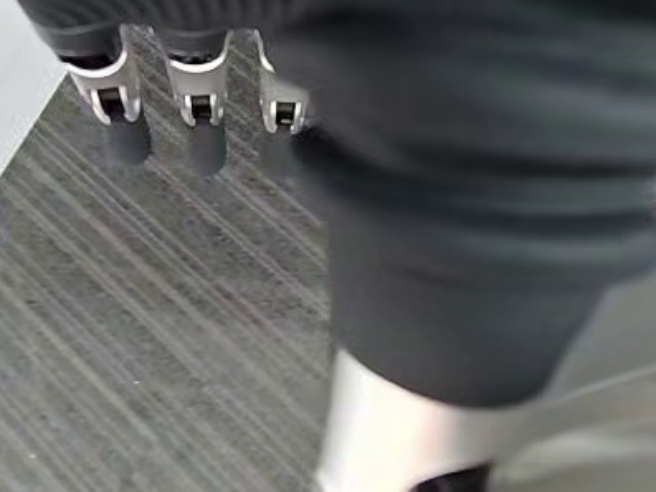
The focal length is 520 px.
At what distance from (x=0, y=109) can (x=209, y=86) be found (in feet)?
1.990

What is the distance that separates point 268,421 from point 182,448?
128 millimetres

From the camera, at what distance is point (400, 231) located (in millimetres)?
63

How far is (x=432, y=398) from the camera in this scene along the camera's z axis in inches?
2.97

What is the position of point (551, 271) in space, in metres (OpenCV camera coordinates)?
(0.026, 0.003, 0.062)

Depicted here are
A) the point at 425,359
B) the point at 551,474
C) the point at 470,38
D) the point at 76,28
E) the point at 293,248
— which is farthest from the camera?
the point at 293,248

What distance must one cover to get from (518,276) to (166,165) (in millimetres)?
648

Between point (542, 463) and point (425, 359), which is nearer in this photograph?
point (425, 359)

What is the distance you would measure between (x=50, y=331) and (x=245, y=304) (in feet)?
0.975

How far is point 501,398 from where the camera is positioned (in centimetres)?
7.6

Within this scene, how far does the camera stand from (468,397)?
0.075m

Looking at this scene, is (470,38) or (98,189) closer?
(470,38)

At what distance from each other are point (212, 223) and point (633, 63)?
0.621 metres

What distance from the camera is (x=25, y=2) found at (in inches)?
3.41

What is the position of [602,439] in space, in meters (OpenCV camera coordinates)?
(0.070, 0.050, 0.138)

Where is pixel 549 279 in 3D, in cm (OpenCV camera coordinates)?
(2.6, 0.4, 6.3)

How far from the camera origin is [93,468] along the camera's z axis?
692mm

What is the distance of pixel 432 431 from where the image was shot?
0.077 meters

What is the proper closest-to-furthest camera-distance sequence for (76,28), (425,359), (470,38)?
(470,38)
(425,359)
(76,28)

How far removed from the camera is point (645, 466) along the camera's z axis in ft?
0.446

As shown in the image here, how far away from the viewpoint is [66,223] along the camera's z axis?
689 millimetres
